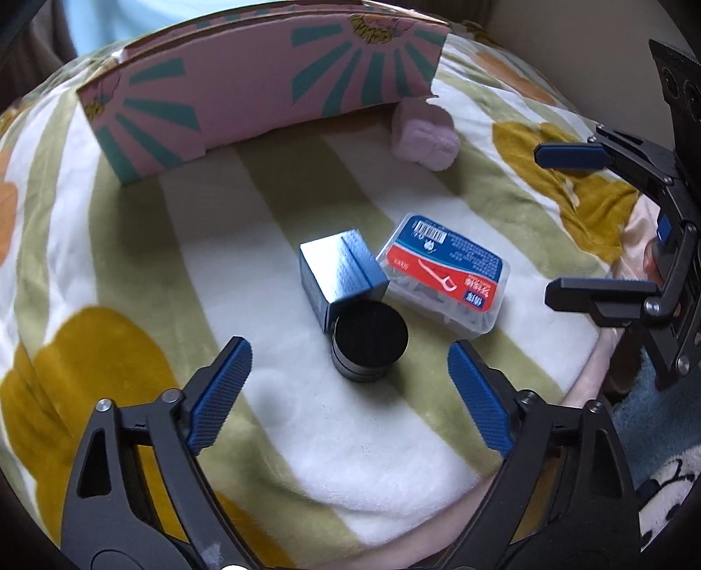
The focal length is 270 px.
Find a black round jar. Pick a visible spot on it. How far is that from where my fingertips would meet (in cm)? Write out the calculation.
Where the fingertips would meet: pixel (350, 338), depth ≈ 13.1 cm
Black round jar: pixel (370, 340), depth ≈ 11.9 cm
Forward = object depth − fingertip depth = 11.9 − 13.1 = -1.2 cm
Right of the fingertips ≈ 0.9 cm
Down from the fingertips ≈ -0.2 cm
Distance = √(forward² + right² + down²) = √((-1.2)² + 0.9² + (-0.2)²) = 1.5 cm
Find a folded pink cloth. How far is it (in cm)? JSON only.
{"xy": [425, 136], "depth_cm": 18.4}
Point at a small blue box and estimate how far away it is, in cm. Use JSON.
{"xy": [342, 272], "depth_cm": 13.0}
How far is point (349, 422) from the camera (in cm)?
11.9
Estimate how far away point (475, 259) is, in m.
0.148
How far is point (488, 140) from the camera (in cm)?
24.0
